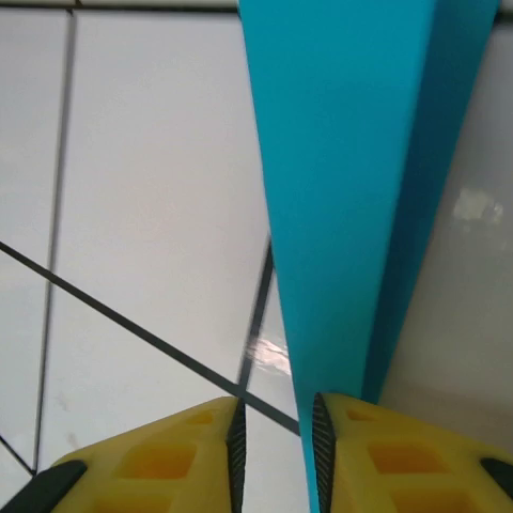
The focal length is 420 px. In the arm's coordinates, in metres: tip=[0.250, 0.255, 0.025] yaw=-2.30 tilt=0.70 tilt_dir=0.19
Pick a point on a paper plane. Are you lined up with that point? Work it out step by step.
Paper plane: at (347, 160)
Spot straight below the gripper: (303, 401)
Gap right in the picture: about 0.016 m
Gap up in the picture: about 0.054 m
Picture right, in the arm's axes = (cos(yaw), sin(yaw)) = (cos(-2.30), sin(-2.30)) = (-0.666, -0.746)
Picture up, in the arm's axes = (-sin(yaw), cos(yaw)) = (0.746, -0.666)
Move = gap right * picture right + gap up * picture up = 0.016 * (-0.666, -0.746) + 0.054 * (0.746, -0.666) = (0.030, -0.048) m
Target = tip + move = (0.250, 0.255) + (0.030, -0.048) = (0.280, 0.207) m
Length of the move = sqrt(0.030^2 + (-0.048)^2) = 0.057 m
Lined up (within 0.02 m)? 0.057 >= 0.02, so no
